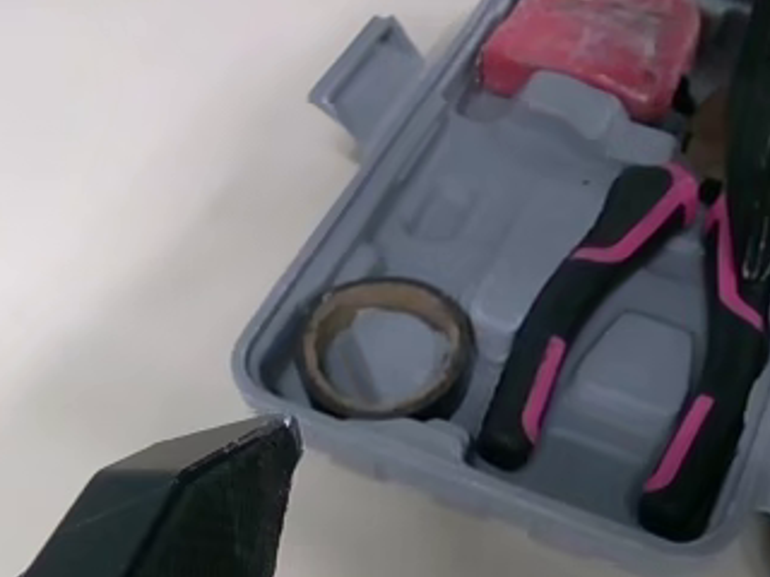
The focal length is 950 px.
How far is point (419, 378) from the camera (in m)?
0.227
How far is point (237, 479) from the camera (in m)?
0.084
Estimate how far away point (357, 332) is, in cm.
23.3
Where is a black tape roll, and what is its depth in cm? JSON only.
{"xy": [330, 313], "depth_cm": 23.4}
